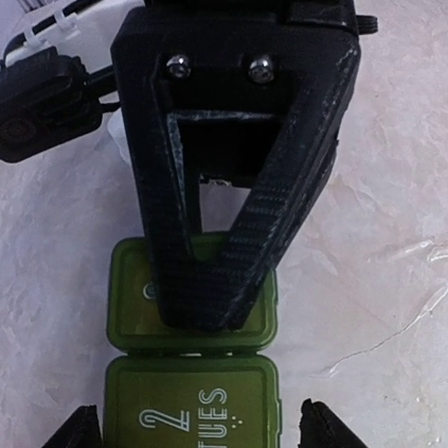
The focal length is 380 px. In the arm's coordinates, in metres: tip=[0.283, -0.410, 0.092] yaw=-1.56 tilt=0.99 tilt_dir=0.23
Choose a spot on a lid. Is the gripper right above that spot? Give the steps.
Lid: pixel (198, 417)
Where the gripper would land: (200, 423)
Error right in the image ≈ 0.007 m
Error up in the image ≈ 0.002 m
Image right, in the arm's axes = (cos(yaw), sin(yaw)) = (cos(-1.56), sin(-1.56)) = (0.011, -1.000)
Image up, in the arm's axes = (-sin(yaw), cos(yaw)) = (1.000, 0.011)
Move = error right * image right + error up * image up = 0.007 * (0.011, -1.000) + 0.002 * (1.000, 0.011) = (0.002, -0.007) m
Goal = tip + move = (0.283, -0.410) + (0.002, -0.007) = (0.285, -0.417) m
Distance to move = sqrt(0.002^2 + (-0.007)^2) = 0.007 m
Lined up (within 0.02 m)? 0.007 < 0.02, so yes
